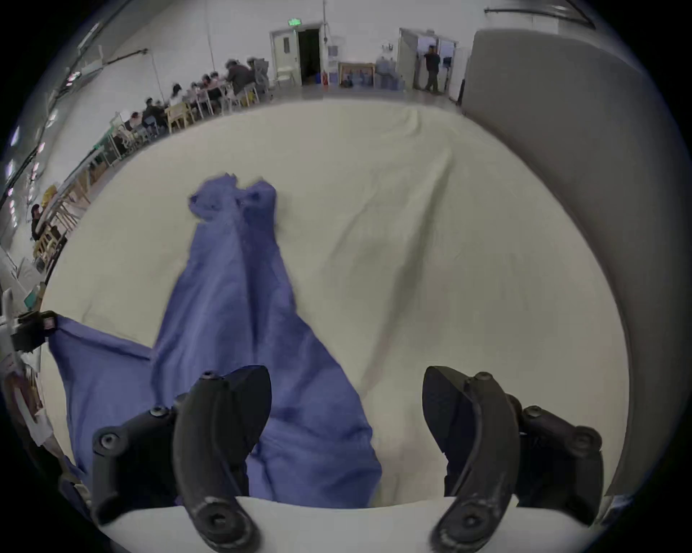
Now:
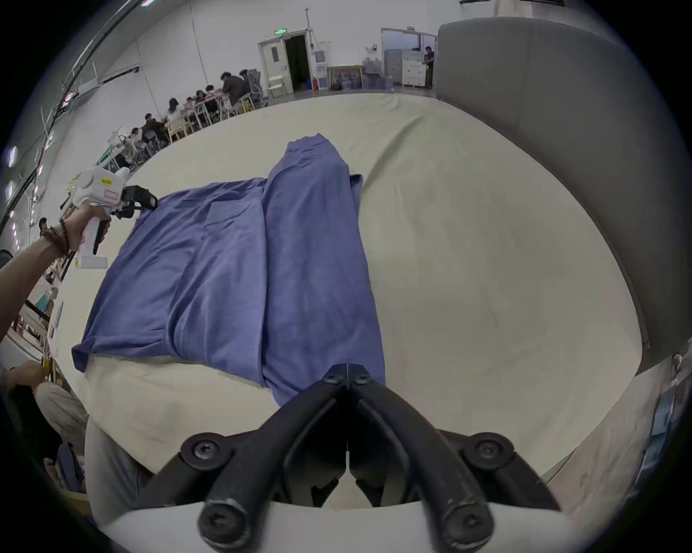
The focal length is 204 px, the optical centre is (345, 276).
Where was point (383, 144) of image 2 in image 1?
[390, 240]
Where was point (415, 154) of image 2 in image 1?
[447, 284]
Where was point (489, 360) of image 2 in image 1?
out of view
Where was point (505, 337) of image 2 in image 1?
out of view
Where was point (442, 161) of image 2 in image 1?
[489, 305]
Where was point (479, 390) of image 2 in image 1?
out of view
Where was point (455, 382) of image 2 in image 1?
out of view
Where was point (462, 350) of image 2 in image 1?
out of view
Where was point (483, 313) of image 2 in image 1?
out of view
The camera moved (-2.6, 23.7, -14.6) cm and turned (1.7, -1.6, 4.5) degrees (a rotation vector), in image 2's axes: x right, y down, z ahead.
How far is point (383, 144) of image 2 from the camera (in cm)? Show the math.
In image 1: (390, 240)
Lens distortion: too large to triangulate
Depth ≈ 36.2 cm
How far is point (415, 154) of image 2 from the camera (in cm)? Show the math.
In image 1: (447, 284)
Lens distortion: too large to triangulate
Depth ≈ 33.1 cm
